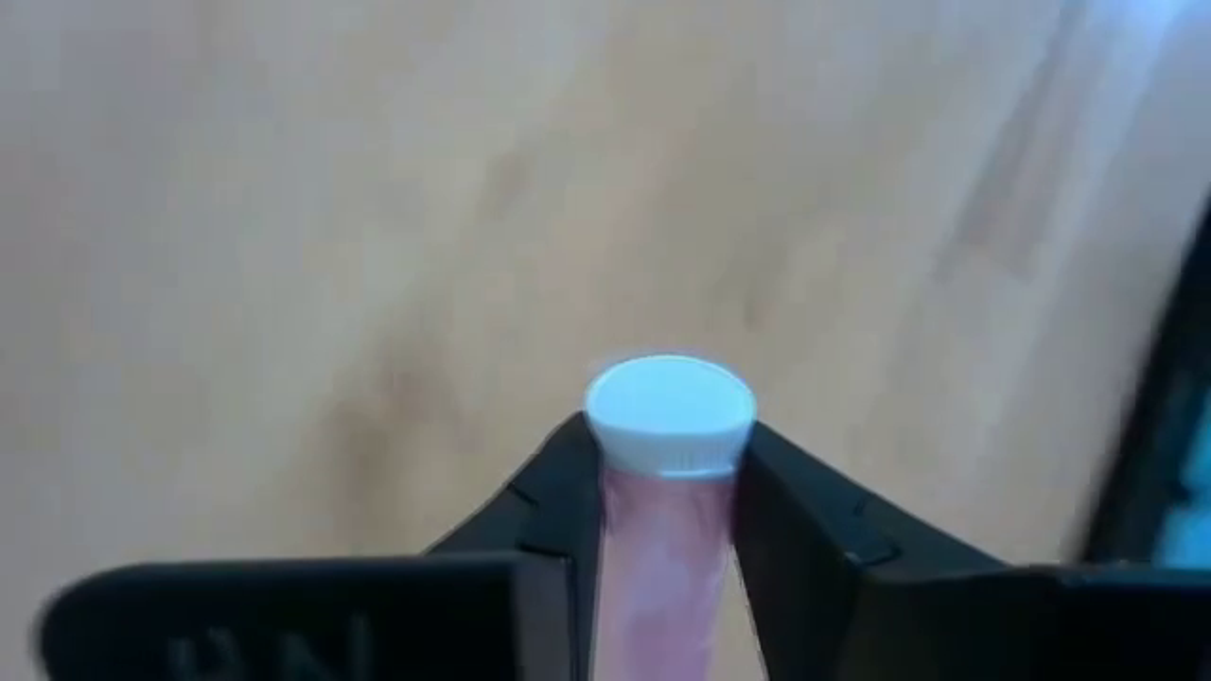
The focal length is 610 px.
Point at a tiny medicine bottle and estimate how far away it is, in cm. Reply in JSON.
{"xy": [666, 471], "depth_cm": 9.1}
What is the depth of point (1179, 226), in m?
0.247
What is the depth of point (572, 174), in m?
0.195
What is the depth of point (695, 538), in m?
0.095
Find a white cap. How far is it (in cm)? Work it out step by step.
Pixel: (666, 409)
Edges: (587, 418), (755, 418)
Size in pixels = 755 - 587 = 168 px
Real size: about 2.6 cm
Distance = focal length * real size / size in pixels = 610 * 2.6 / 168 = 9.4 cm
